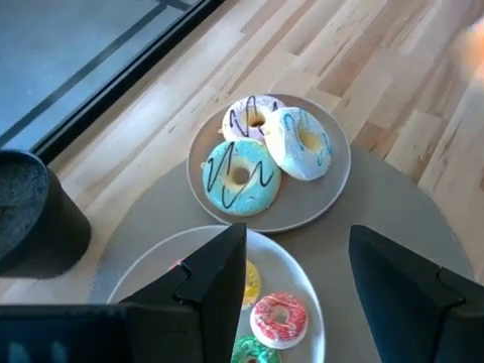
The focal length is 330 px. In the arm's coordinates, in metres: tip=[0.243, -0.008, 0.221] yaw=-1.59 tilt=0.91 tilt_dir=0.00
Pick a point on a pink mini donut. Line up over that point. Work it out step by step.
Pink mini donut: pixel (277, 317)
Spot straight below the gripper: (293, 328)
Gap right in the image ≈ -0.013 m
Gap up in the image ≈ 0.010 m
Image right, in the arm's axes = (cos(yaw), sin(yaw)) = (cos(-1.59), sin(-1.59)) = (-0.019, -1.000)
Image up, in the arm's axes = (-sin(yaw), cos(yaw)) = (1.000, -0.019)
Move = gap right · image right + gap up · image up = -0.013 · (-0.019, -1.000) + 0.010 · (1.000, -0.019) = (0.010, 0.013) m
Target = tip + move = (0.243, -0.008) + (0.010, 0.013) = (0.253, 0.005) m
Length of the move = √(0.010² + 0.013²) = 0.016 m
Lined up already (within 0.02 m)? 0.016 < 0.02, so yes
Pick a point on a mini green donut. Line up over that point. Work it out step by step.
Mini green donut: pixel (248, 347)
Spot straight below the gripper: (293, 328)
Gap right in the image ≈ -0.039 m
Gap up in the image ≈ -0.013 m
Image right, in the arm's axes = (cos(yaw), sin(yaw)) = (cos(-1.59), sin(-1.59)) = (-0.019, -1.000)
Image up, in the arm's axes = (-sin(yaw), cos(yaw)) = (1.000, -0.019)
Move = gap right · image right + gap up · image up = -0.039 · (-0.019, -1.000) + (-0.013) · (1.000, -0.019) = (-0.012, 0.039) m
Target = tip + move = (0.243, -0.008) + (-0.012, 0.039) = (0.231, 0.031) m
Length of the move = √((-0.012)² + 0.039²) = 0.041 m
Lined up already (within 0.02 m)? 0.041 ≥ 0.02, so no
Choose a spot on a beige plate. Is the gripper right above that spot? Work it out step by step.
Beige plate: pixel (305, 200)
Spot straight below the gripper: (293, 328)
Gap right in the image ≈ 0.017 m
Gap up in the image ≈ 0.133 m
Image right, in the arm's axes = (cos(yaw), sin(yaw)) = (cos(-1.59), sin(-1.59)) = (-0.019, -1.000)
Image up, in the arm's axes = (-sin(yaw), cos(yaw)) = (1.000, -0.019)
Move = gap right · image right + gap up · image up = 0.017 · (-0.019, -1.000) + 0.133 · (1.000, -0.019) = (0.133, -0.020) m
Target = tip + move = (0.243, -0.008) + (0.133, -0.020) = (0.376, -0.028) m
Length of the move = √(0.133² + (-0.020)²) = 0.134 m
Lined up (within 0.02 m)? 0.134 ≥ 0.02, so no
